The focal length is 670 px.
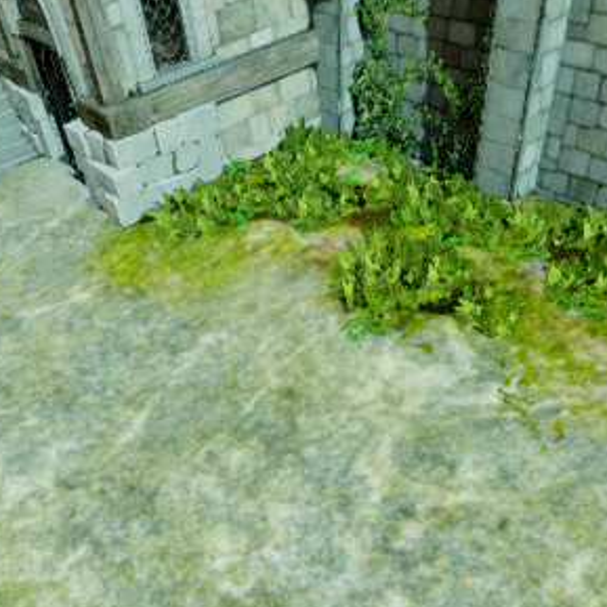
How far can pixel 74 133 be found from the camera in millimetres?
11064

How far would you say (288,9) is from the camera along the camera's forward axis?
11.8 metres

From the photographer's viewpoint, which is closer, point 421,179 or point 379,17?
point 421,179

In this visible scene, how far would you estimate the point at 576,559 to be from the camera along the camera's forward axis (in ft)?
17.8

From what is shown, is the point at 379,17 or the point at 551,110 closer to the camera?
the point at 551,110

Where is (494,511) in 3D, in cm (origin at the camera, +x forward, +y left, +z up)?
(593, -166, -186)

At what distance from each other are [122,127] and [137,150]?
0.41m

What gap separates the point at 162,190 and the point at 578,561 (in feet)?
27.0

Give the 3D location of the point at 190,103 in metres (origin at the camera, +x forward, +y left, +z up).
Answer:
(11.01, 1.85, 3.10)

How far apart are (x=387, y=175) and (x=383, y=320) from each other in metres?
3.02

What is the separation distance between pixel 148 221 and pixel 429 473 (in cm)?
686

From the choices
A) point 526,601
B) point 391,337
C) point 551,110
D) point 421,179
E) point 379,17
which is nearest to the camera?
point 526,601

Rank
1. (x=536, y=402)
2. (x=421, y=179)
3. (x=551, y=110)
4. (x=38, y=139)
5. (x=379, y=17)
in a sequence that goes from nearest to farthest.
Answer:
(x=536, y=402) → (x=551, y=110) → (x=421, y=179) → (x=379, y=17) → (x=38, y=139)

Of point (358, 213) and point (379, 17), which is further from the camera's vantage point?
point (379, 17)

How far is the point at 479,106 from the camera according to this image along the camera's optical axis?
1055cm

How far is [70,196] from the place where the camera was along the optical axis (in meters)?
12.5

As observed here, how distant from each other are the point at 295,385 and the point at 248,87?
234 inches

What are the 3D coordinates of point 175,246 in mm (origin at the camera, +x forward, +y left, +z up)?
(10493, 2026, 836)

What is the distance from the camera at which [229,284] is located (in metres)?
9.53

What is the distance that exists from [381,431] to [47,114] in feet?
32.2

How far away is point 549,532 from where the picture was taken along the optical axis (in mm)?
5675

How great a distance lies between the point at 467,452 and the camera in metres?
6.48

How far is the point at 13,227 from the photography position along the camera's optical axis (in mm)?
11929
